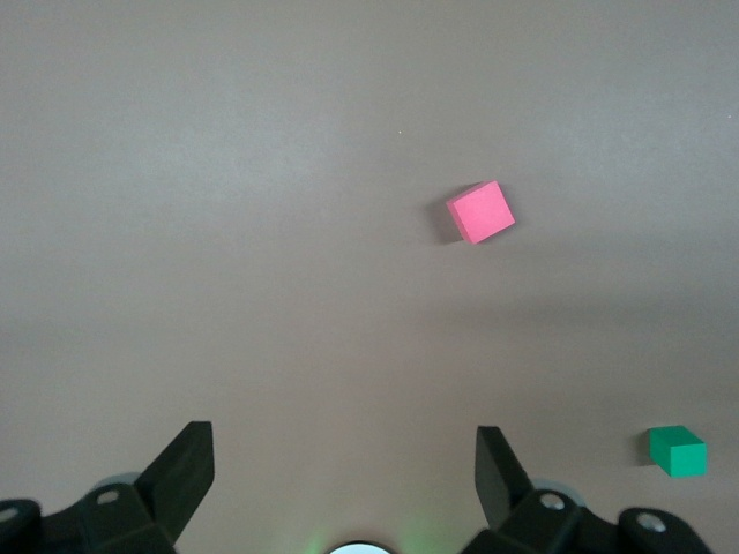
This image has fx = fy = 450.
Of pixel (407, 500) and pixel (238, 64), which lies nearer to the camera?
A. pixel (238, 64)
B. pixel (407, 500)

A. pixel (238, 64)

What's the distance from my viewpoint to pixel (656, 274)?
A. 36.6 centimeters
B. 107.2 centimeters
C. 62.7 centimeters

C. 62.7 centimeters

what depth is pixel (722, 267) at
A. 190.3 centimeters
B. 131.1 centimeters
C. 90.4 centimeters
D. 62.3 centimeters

D. 62.3 centimeters

